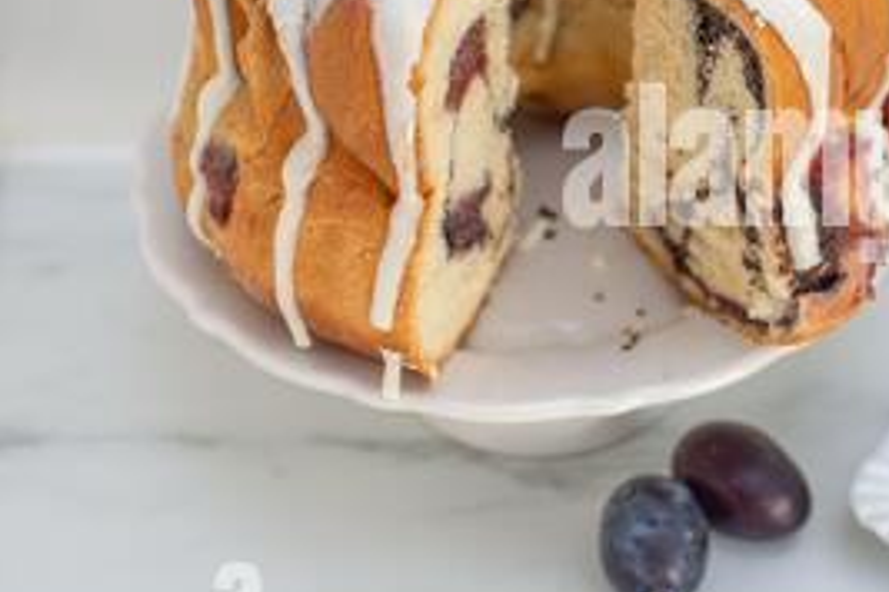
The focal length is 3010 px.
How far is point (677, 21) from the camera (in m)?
1.03
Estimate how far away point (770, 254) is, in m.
1.03
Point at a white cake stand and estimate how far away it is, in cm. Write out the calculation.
Pixel: (521, 350)
Edges: (154, 277), (780, 357)
Size in the image = sqrt((780 - 154)^2 + (357 - 277)^2) = 631 px
Real size: about 22.0 cm
Depth = focal length * real size / size in the image = 3010 * 22.0 / 631 = 104.9 cm
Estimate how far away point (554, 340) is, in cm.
105.6
